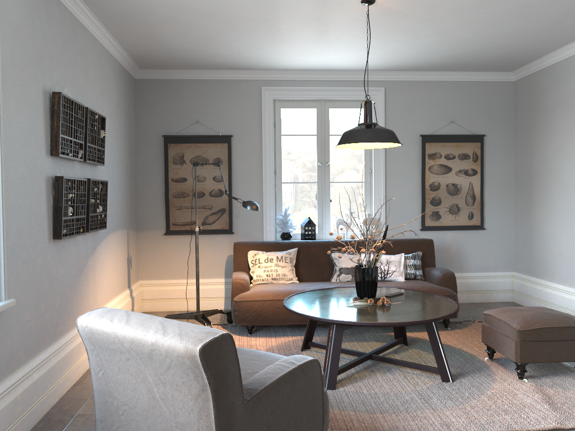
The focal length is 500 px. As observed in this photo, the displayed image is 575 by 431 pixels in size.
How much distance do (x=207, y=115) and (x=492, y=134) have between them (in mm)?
3386

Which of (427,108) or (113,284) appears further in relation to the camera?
(427,108)

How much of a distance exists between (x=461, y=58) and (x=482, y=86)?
854 millimetres

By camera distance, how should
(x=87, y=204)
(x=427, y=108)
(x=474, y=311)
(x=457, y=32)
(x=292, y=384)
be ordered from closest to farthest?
1. (x=292, y=384)
2. (x=87, y=204)
3. (x=457, y=32)
4. (x=474, y=311)
5. (x=427, y=108)

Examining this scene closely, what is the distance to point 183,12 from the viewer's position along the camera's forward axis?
3.88 metres

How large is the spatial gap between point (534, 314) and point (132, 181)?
411 cm

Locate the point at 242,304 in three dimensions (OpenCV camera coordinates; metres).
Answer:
(-0.40, 0.83, 4.50)

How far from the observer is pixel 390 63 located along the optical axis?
5428mm

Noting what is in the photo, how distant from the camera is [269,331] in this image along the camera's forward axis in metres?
4.75

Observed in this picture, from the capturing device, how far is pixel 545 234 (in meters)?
5.39

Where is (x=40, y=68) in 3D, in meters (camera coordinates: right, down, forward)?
(-1.53, -0.89, 3.08)

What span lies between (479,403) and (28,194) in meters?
2.97

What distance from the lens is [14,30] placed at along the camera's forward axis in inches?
108

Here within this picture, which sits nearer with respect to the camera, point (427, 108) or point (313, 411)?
point (313, 411)

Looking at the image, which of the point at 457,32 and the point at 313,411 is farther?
the point at 457,32

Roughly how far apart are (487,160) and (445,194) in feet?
2.19

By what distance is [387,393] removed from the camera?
322 cm

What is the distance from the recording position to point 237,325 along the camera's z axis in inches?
193

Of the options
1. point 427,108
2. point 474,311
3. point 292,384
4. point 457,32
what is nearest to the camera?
point 292,384

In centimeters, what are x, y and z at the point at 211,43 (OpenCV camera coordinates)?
(-71, -158, 467)

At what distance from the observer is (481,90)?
594cm

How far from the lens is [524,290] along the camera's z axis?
574 cm

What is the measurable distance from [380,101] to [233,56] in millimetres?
1822
